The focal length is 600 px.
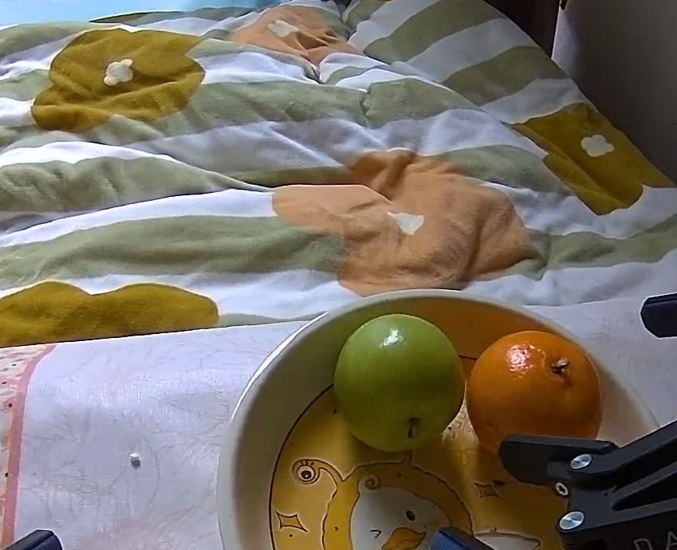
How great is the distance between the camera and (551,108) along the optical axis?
2.919 feet

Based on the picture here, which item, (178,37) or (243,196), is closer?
(243,196)

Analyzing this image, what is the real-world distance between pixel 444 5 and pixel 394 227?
0.566 metres

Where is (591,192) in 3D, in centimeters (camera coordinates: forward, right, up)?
(74.8, 34.0, 12.3)

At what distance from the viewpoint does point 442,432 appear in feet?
0.789

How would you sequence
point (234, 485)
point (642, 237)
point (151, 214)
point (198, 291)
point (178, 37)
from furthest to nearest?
point (178, 37) > point (642, 237) > point (151, 214) > point (198, 291) > point (234, 485)

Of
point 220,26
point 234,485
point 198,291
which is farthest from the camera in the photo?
point 220,26

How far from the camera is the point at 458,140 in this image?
74.7 cm

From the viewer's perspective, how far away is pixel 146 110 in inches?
29.15

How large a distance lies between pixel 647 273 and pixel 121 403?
0.585m

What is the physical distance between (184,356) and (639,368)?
0.255 m

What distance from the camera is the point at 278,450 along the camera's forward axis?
23.8 cm

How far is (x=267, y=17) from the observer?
102.4cm

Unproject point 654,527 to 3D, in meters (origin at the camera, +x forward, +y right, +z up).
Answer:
(0.117, 0.077, -0.054)

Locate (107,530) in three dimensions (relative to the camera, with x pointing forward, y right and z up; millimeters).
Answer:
(213, -94, -103)

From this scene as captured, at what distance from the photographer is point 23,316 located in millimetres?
523

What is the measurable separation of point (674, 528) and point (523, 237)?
56.6 cm

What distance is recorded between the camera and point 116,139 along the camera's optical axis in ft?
2.358

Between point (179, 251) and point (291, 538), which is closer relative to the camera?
point (291, 538)

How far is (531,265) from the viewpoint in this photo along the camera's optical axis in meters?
0.642

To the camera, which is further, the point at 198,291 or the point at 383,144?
the point at 383,144

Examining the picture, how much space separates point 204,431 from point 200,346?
0.196 ft

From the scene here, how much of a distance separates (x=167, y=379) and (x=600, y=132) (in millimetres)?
788
